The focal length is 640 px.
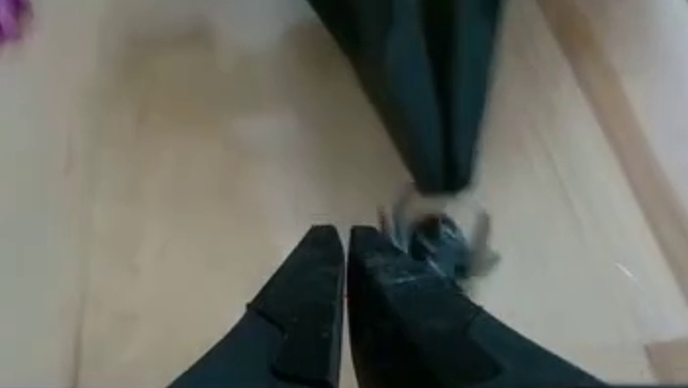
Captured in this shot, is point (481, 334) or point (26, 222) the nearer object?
point (481, 334)

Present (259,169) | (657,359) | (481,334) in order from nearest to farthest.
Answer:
(481,334) → (657,359) → (259,169)

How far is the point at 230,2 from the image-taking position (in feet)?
0.64

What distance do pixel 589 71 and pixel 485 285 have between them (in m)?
0.07

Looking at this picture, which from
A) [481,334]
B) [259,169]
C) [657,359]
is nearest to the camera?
[481,334]

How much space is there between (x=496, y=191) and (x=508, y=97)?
0.03m

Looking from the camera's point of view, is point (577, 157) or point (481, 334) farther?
point (577, 157)

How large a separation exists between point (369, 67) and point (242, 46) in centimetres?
5.1

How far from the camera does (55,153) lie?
0.16 m

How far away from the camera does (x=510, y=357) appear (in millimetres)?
68

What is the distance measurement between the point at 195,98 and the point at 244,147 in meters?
0.02

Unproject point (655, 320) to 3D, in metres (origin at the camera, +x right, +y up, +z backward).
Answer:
(0.066, -0.026, -0.142)

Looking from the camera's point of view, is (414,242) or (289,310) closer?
(289,310)

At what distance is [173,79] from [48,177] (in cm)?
4.4

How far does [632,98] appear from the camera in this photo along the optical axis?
17.5 centimetres

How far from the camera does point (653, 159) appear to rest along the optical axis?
165 millimetres

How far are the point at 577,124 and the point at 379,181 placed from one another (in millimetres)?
55

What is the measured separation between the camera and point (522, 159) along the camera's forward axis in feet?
0.54

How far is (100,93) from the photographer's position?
17.4cm

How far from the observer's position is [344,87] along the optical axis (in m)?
0.18

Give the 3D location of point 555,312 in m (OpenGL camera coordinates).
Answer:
(0.045, -0.025, -0.142)

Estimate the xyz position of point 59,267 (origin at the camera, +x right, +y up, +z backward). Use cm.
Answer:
(-6.6, -1.7, -14.5)

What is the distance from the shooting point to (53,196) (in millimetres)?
156
